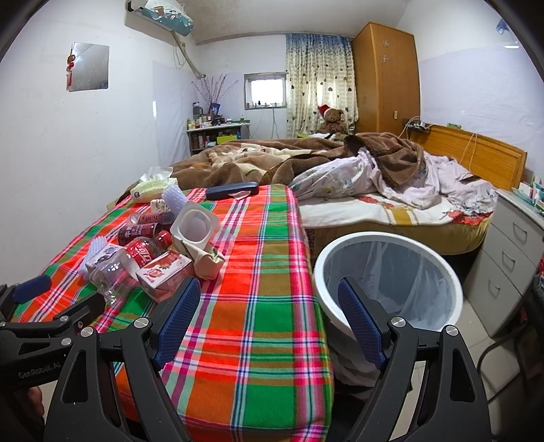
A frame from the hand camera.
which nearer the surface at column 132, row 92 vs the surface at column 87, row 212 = surface at column 87, row 212
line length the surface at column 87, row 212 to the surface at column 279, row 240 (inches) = 53.6
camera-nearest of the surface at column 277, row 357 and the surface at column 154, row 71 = surface at column 277, row 357
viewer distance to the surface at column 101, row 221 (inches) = 18.3
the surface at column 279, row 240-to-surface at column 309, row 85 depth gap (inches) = 73.0
